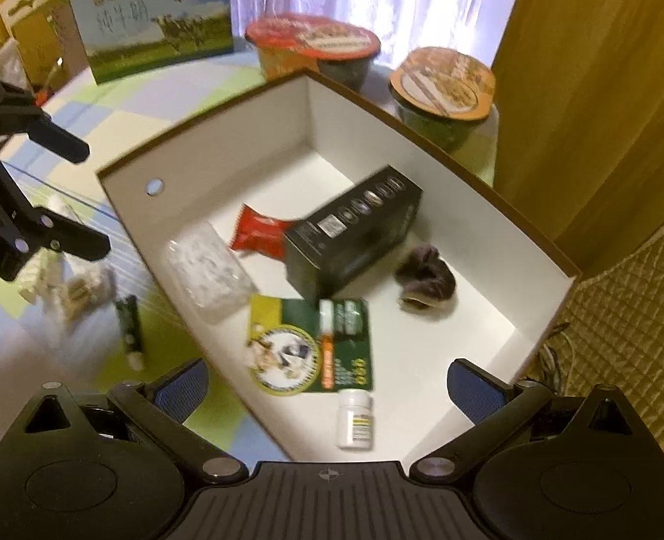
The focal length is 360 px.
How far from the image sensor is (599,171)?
1.769ft

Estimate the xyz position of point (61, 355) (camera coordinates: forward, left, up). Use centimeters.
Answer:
(28.7, 27.2, -8.5)

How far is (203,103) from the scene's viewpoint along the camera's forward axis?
0.486 meters

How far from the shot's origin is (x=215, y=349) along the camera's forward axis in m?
0.307

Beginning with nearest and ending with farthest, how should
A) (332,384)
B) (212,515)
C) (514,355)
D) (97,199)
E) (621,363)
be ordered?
1. (212,515)
2. (514,355)
3. (332,384)
4. (97,199)
5. (621,363)

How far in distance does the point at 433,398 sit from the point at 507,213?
0.169 metres

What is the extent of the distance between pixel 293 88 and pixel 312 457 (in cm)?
35.9

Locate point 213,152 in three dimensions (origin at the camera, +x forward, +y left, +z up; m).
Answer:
(0.344, 0.120, 0.120)

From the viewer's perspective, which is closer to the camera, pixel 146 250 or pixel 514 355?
pixel 514 355

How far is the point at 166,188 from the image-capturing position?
0.330m

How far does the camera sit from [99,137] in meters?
0.445

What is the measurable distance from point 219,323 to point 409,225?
202 mm

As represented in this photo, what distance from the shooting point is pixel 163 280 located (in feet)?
1.090

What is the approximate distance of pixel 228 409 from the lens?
11.19 inches

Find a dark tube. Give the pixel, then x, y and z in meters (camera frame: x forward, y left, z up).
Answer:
(130, 329), at (0.300, 0.187, -0.055)

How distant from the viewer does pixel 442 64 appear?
428mm

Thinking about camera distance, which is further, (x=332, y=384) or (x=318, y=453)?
(x=332, y=384)

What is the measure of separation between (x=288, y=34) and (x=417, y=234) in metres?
0.338
